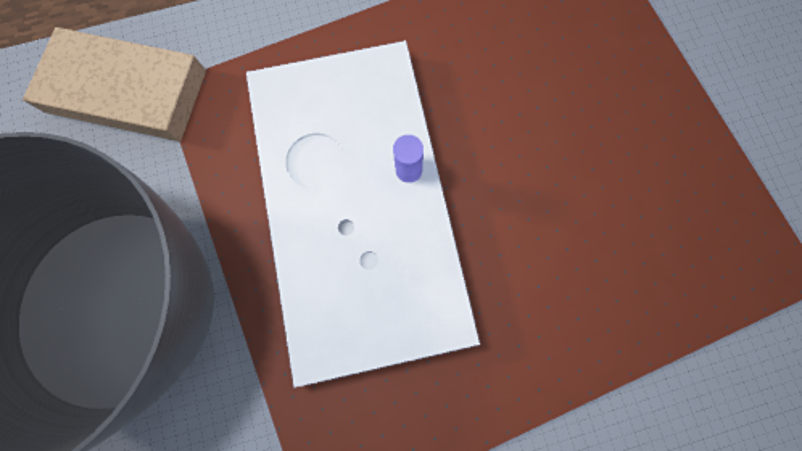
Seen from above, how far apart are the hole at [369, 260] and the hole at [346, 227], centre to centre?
2.7cm.
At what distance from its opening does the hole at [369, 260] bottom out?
0.5cm.
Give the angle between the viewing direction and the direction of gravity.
11 degrees.
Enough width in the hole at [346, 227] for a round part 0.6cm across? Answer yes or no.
Yes.
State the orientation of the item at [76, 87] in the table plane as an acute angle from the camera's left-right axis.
13 degrees.
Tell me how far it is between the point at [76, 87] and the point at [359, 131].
20.6cm.
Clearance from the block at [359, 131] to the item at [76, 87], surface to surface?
4.1cm.
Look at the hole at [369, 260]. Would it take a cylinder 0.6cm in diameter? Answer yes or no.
Yes.
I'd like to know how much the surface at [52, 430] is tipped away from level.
76 degrees.
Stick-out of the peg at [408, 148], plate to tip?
4.2cm.
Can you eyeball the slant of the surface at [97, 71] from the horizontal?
0 degrees.
